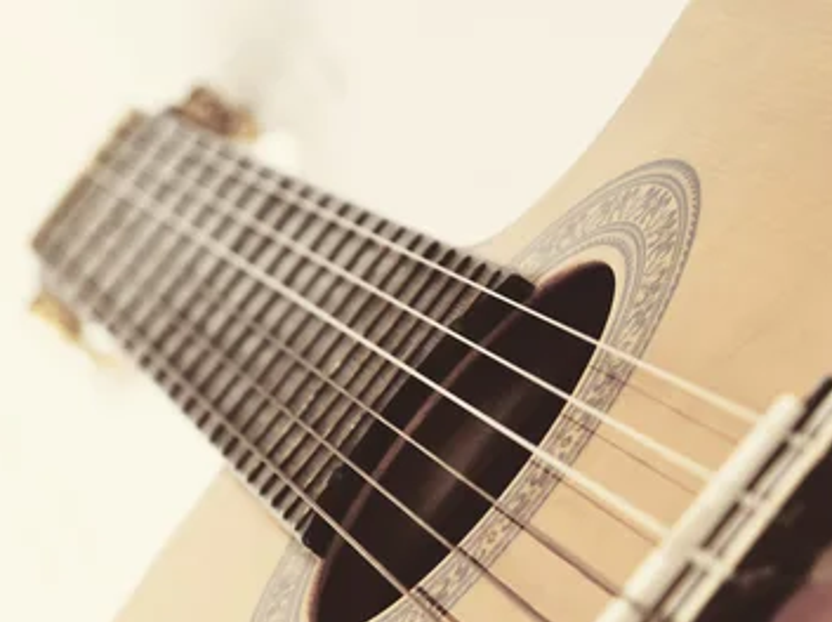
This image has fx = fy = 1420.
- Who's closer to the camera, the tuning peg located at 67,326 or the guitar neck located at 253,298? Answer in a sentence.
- Comparing how far the tuning peg located at 67,326 and the guitar neck located at 253,298 are from the camera, the nearer is the guitar neck.
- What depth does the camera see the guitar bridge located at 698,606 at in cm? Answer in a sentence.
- The guitar bridge located at 698,606 appears at a camera distance of 25.7 centimeters.
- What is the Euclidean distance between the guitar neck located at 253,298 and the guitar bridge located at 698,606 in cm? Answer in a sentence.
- The segment joining the guitar neck located at 253,298 and the guitar bridge located at 698,606 has a length of 19.7 centimeters.
